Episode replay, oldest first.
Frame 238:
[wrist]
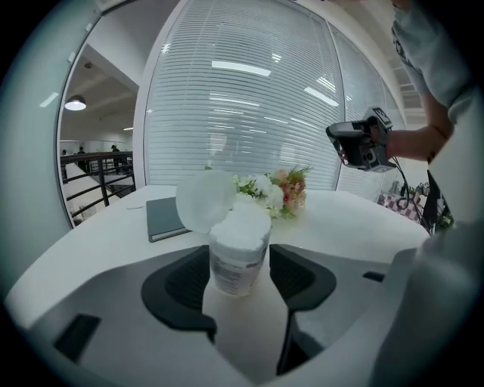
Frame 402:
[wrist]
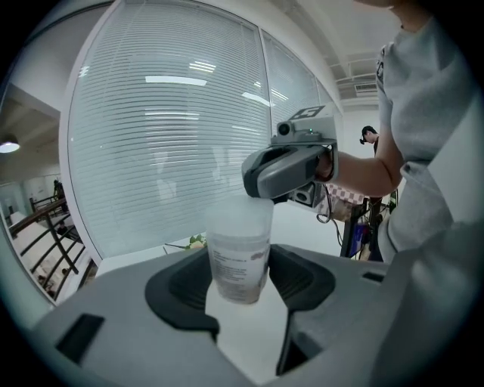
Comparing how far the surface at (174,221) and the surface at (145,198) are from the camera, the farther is the surface at (174,221).
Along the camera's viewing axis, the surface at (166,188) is eighteen inches out.
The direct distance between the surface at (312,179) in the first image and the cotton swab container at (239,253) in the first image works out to twenty-seven inches.
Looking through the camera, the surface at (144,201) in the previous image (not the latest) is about eleven inches away.
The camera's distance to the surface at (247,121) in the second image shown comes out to twenty-five inches.
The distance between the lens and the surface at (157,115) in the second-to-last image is fourteen inches.
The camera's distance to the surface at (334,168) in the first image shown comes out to twenty-five inches.
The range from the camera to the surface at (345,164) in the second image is five inches.
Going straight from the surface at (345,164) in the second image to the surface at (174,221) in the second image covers twenty-five inches.
